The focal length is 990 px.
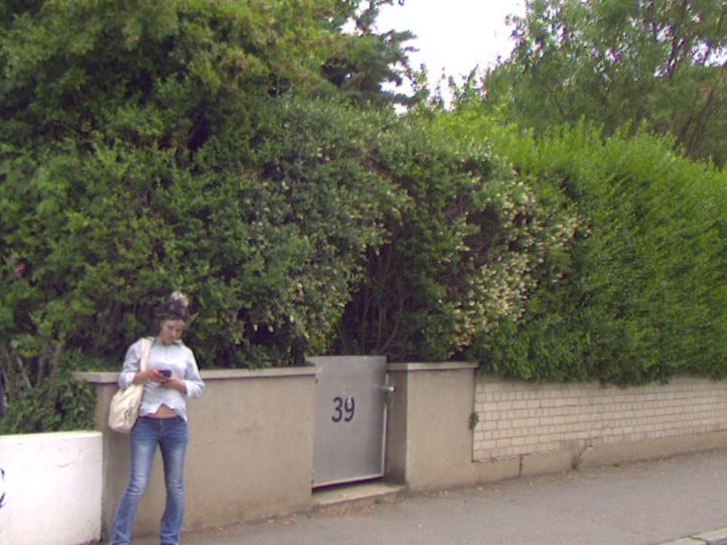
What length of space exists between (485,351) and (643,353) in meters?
2.57

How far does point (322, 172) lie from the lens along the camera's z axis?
7.16 meters

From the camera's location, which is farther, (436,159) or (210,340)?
(436,159)

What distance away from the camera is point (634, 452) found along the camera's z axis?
1167cm

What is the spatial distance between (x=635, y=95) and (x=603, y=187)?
656cm

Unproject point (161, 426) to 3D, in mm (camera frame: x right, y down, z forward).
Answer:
(-1225, 908, 5933)

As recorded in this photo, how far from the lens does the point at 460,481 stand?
9079 millimetres

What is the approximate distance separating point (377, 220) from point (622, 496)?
337 centimetres

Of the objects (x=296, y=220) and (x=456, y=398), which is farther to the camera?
(x=456, y=398)

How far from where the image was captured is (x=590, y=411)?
10.9 metres

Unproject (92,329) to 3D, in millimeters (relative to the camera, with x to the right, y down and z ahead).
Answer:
(-1871, 368, 6696)

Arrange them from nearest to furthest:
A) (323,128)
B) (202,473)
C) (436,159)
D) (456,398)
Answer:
(202,473) → (323,128) → (436,159) → (456,398)

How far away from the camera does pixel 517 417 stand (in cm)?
983

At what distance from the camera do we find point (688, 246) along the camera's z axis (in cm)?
1157

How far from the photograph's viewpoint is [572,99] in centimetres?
1833

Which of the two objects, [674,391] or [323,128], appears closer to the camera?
[323,128]

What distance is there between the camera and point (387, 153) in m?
7.94

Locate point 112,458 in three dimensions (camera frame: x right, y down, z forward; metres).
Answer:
(-1.55, 1.12, 6.01)

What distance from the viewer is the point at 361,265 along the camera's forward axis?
9.14 m

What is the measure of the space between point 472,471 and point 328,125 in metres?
3.57

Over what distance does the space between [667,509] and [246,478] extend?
3622 mm

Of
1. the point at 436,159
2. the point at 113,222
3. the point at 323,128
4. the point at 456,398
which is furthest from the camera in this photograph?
the point at 456,398

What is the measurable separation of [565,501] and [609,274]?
251 centimetres
